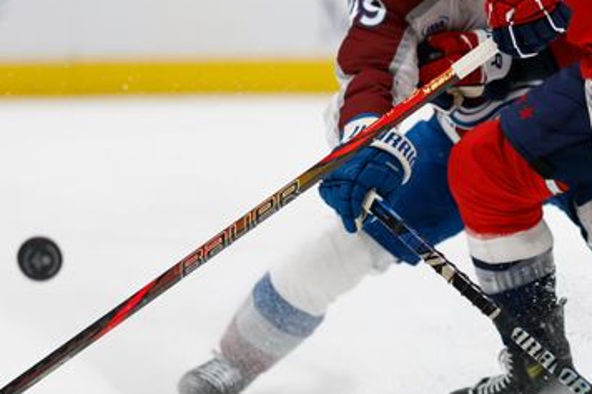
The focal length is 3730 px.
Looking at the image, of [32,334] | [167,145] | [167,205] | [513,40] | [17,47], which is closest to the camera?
[513,40]

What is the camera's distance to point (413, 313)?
758 centimetres

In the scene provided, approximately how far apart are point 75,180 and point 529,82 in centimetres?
523

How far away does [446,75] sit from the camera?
5.47m

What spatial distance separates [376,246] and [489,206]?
0.46 meters

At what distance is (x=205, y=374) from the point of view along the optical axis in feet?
20.0

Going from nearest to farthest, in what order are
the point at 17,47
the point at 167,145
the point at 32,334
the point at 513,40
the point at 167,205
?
the point at 513,40 → the point at 32,334 → the point at 167,205 → the point at 167,145 → the point at 17,47

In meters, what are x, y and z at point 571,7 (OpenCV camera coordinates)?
(0.40, -0.27, 5.38)

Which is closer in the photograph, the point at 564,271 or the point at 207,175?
the point at 564,271

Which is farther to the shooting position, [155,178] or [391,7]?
[155,178]

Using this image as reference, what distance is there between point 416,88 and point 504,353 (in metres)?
0.45

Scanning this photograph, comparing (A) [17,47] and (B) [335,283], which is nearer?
(B) [335,283]

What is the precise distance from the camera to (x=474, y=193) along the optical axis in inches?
222

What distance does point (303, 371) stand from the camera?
6.68 meters

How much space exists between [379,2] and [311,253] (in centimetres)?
45

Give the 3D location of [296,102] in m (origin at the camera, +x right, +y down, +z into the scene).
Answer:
(0.00, -0.38, 14.99)

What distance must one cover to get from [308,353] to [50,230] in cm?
278

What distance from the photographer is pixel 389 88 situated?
586cm

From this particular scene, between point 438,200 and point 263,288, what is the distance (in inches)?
13.4

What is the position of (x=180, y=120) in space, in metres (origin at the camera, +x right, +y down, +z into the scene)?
(-0.43, -0.29, 13.93)

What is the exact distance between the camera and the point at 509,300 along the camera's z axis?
19.1ft

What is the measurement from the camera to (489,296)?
580 centimetres

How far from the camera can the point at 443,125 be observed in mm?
6135
